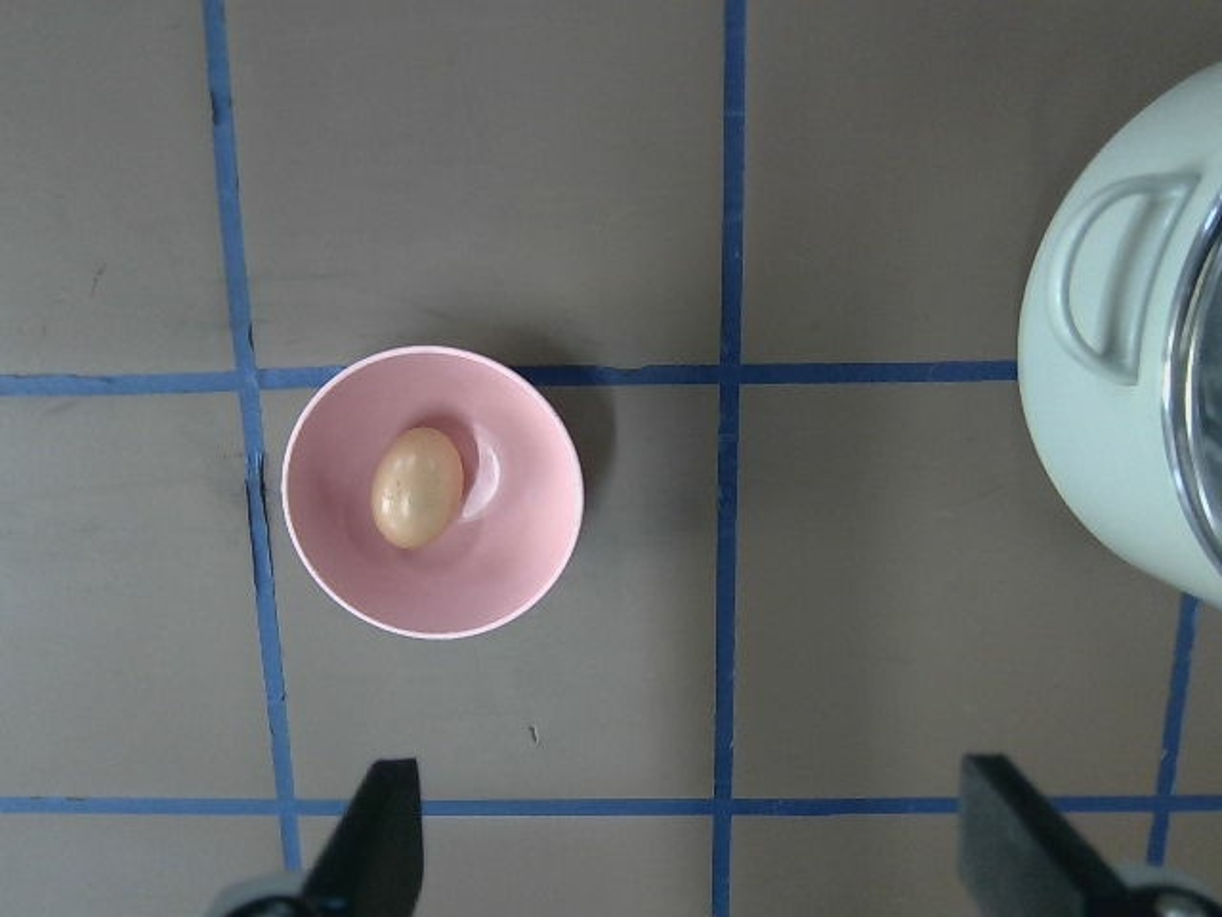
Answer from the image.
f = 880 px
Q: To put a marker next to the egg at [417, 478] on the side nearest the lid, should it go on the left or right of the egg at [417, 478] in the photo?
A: right
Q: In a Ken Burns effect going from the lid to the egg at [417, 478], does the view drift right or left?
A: left
